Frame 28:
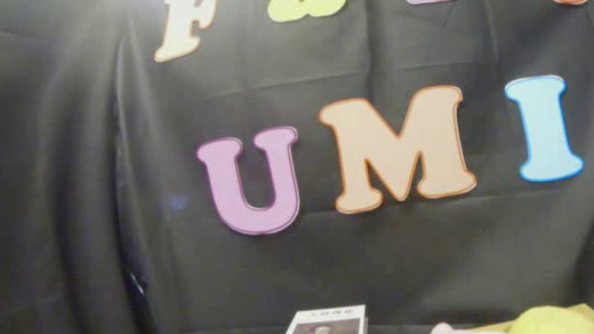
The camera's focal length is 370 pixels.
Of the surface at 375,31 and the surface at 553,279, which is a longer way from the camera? The surface at 375,31 is deeper.
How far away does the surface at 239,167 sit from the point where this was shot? Depth: 43.6 inches.
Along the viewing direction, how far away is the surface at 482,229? About 34.4 inches from the camera.
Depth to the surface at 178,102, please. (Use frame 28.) It's roughly 46.7 inches from the lens.
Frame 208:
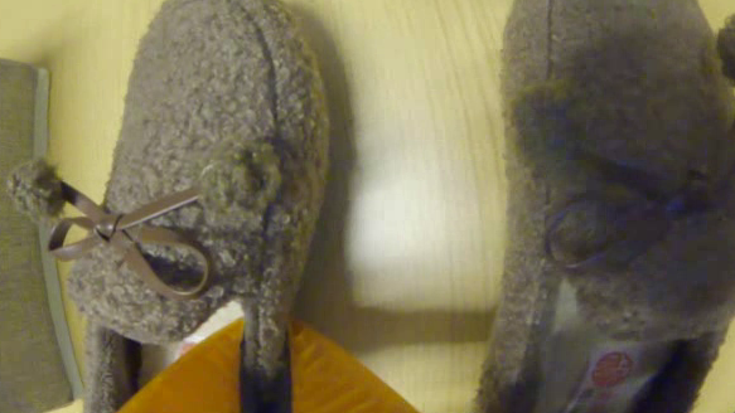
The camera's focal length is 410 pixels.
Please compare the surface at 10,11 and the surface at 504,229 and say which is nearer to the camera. The surface at 504,229 is in front.
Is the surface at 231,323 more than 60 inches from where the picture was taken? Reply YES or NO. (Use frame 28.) NO.
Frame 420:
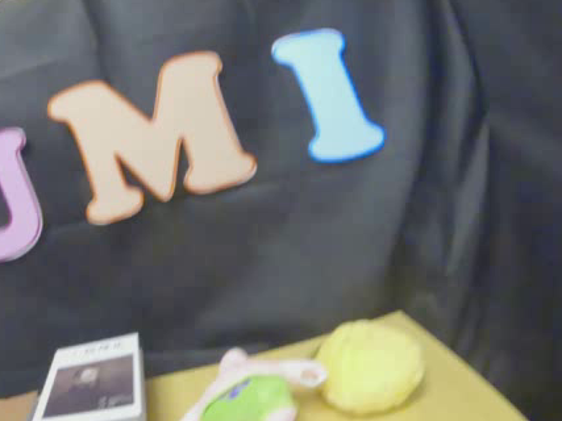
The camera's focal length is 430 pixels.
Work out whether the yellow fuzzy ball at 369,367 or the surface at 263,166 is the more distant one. Farther: the surface at 263,166
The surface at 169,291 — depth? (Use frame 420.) 36.0 inches from the camera.
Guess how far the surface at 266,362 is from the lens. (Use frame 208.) 4.2 inches or so.
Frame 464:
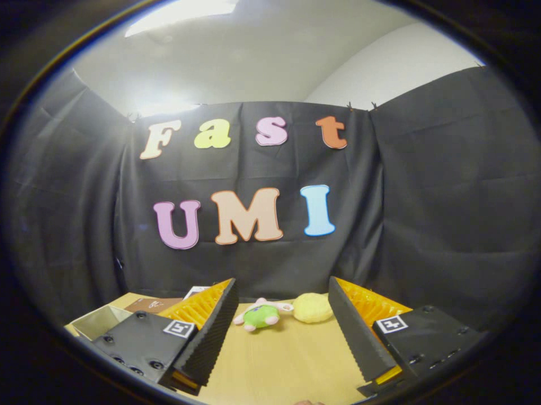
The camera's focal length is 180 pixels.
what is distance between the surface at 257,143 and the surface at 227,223 Somewhere around 24.3 inches.
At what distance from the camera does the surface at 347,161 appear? Close to 45.7 inches.
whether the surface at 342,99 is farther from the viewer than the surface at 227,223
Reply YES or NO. YES.
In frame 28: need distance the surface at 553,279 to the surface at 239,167 Somewhere around 37.8 inches.
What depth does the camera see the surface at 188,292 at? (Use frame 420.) 36.4 inches, roughly.
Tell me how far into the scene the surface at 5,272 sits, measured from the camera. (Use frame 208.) The surface at 5,272 sits about 6.9 inches away.
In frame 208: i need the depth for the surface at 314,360 It's about 4.6 inches away.
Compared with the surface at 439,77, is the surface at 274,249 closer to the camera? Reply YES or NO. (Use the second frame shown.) YES.
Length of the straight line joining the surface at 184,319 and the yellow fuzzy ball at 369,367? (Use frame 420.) Close to 19.4 inches.
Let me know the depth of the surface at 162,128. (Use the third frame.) 34.7 inches.
